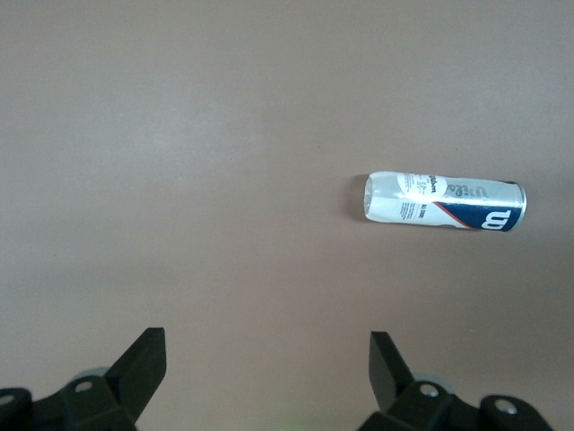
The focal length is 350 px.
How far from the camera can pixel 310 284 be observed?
0.58m

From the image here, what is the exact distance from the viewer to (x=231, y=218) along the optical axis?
572mm

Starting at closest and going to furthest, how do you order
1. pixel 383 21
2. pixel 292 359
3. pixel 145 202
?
pixel 383 21 < pixel 145 202 < pixel 292 359

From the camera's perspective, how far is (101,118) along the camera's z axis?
55.3 centimetres

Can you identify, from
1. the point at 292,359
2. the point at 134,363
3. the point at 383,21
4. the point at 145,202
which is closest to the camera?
the point at 134,363

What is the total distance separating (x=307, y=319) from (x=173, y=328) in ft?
0.78

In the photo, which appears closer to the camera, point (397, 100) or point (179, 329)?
point (397, 100)

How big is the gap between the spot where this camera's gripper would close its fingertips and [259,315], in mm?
449

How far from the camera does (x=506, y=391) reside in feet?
1.96

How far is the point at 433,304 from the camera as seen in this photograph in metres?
0.58

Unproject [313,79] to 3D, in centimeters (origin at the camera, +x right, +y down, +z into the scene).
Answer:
(3.6, -21.2, 52.7)

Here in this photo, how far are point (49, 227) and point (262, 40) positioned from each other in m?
0.47

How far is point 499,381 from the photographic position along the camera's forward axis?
597 millimetres

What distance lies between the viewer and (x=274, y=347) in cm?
60.9

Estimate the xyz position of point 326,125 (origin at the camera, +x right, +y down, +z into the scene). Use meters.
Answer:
(0.057, -0.145, 0.538)

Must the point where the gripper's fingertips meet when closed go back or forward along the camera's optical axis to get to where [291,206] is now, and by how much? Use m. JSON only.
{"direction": "forward", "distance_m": 0.399}

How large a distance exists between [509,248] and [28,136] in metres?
0.81

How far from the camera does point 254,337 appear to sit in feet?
1.99

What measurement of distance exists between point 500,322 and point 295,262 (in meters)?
0.36

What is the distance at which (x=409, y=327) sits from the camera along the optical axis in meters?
0.59

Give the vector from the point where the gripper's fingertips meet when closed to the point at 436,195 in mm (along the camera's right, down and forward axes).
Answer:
(213, -95, 314)

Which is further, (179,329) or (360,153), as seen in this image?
(179,329)

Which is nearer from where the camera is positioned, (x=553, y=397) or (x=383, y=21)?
(x=383, y=21)

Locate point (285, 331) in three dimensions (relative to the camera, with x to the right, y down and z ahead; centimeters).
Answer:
(-0.7, 19.5, 60.2)

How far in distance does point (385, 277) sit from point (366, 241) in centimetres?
6.8

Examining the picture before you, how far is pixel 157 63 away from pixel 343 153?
320mm

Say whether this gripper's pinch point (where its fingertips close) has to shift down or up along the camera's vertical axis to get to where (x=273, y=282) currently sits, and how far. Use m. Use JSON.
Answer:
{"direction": "down", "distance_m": 0.044}
